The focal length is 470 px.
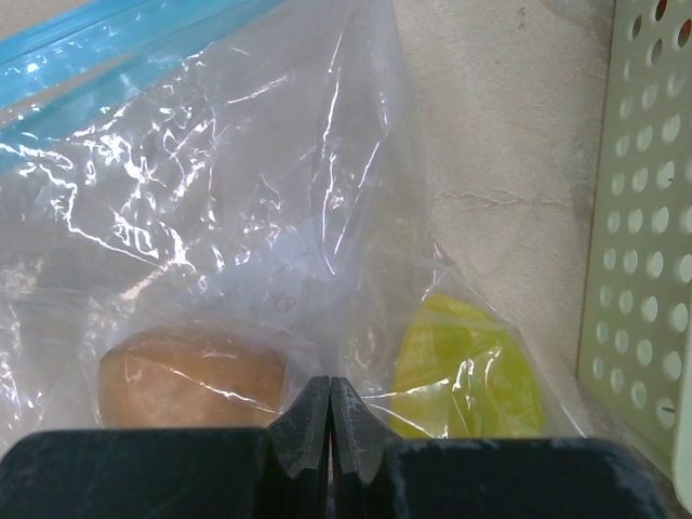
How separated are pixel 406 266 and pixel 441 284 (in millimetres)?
18

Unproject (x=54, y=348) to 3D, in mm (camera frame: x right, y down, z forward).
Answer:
(-142, 43, 223)

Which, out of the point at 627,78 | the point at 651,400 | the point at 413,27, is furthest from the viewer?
the point at 413,27

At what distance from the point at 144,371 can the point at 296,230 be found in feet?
0.28

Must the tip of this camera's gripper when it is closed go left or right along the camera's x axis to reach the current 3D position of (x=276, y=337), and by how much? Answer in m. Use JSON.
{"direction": "left", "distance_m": 0.025}

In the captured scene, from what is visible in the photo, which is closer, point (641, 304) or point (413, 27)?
point (641, 304)

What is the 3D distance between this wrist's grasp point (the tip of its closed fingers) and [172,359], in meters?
0.07

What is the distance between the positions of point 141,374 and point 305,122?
126 millimetres

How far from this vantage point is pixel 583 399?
21.6 centimetres

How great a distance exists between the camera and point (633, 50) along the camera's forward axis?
0.18 metres

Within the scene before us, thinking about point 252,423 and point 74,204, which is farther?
point 74,204

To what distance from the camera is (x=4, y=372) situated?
0.22 m

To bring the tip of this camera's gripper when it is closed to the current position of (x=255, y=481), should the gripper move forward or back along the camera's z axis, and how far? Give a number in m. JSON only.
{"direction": "back", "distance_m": 0.111}

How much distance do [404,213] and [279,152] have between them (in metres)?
0.06

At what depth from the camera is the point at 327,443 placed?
94 mm

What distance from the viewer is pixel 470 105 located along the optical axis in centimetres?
20.9

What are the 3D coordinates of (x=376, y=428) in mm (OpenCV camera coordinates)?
(6, 34, 94)

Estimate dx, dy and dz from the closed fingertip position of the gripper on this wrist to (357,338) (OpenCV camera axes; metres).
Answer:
(0.010, -0.002, 0.065)

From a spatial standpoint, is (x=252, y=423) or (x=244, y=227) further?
(x=244, y=227)

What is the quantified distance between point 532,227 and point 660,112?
67 millimetres

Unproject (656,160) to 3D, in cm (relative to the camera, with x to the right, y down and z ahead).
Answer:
(10.5, -3.3, 16.0)

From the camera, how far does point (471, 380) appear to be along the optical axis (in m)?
0.17

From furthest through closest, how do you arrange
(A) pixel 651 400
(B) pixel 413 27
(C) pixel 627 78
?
1. (B) pixel 413 27
2. (C) pixel 627 78
3. (A) pixel 651 400

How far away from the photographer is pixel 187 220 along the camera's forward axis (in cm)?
21.6

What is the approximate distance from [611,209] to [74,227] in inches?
9.36

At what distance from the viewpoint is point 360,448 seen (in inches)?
3.25

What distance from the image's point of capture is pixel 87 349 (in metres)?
0.22
